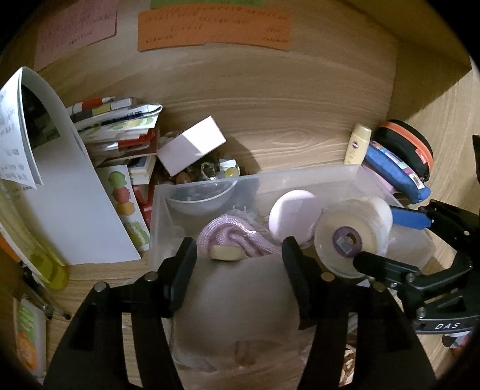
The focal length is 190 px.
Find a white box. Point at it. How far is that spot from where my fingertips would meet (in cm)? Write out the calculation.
Where the fingertips would meet: at (240, 242), depth ≈ 13.1 cm
White box: at (192, 148), depth ≈ 18.5 cm
Forward = object depth - fingertip depth = 18.5 - 13.1 = 5.4 cm
Right of the fingertips ≈ -5.0 cm
Down from the fingertips ≈ -8.3 cm
Straight-line distance = √(forward² + right² + down²) = √(5.4² + (-5.0)² + (-8.3)²) = 11.1 cm
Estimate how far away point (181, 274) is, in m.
0.085
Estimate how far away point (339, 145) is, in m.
0.344
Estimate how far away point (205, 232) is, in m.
0.181
